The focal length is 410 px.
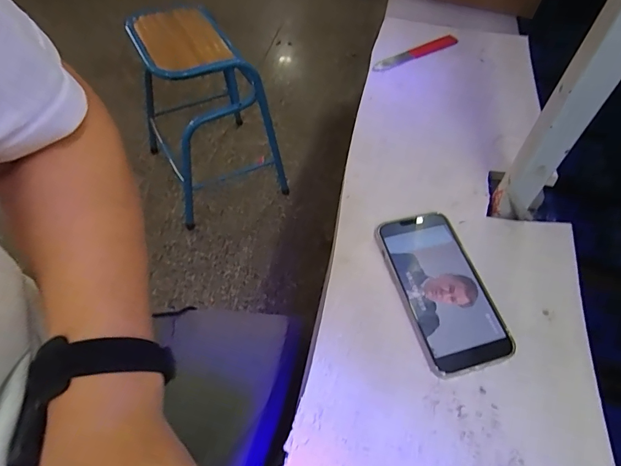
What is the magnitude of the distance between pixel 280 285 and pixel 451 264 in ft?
2.811

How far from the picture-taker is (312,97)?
1658 mm

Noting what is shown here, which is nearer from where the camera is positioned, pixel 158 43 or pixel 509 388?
pixel 509 388

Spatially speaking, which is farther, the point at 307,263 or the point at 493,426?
the point at 307,263

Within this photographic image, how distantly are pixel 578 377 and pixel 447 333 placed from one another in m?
0.124

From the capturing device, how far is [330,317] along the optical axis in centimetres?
37.8

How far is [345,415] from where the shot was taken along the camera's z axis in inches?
13.03

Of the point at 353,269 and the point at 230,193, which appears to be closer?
the point at 353,269

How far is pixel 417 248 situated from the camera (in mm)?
412

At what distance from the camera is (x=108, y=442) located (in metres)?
0.225

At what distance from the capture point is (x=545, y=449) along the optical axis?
0.320 metres

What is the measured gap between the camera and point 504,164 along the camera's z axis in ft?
1.577

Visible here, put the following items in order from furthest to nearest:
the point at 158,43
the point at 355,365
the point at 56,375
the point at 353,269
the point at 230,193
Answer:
1. the point at 230,193
2. the point at 158,43
3. the point at 353,269
4. the point at 355,365
5. the point at 56,375

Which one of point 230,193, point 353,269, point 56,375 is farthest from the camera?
point 230,193

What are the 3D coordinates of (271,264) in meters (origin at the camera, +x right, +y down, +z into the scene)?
(-0.114, 0.093, 1.252)

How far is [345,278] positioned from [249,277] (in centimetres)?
85.7

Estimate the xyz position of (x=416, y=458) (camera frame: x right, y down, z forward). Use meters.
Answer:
(0.081, 0.172, 0.312)

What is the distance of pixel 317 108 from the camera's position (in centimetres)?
162.8

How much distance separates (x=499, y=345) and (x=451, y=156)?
0.258 metres

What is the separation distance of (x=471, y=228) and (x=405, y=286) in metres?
0.117

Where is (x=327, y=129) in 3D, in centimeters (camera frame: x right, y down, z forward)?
(6.5, -39.0, 155.9)

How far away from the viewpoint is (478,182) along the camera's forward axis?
471 mm

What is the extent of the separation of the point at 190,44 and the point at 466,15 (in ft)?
2.226
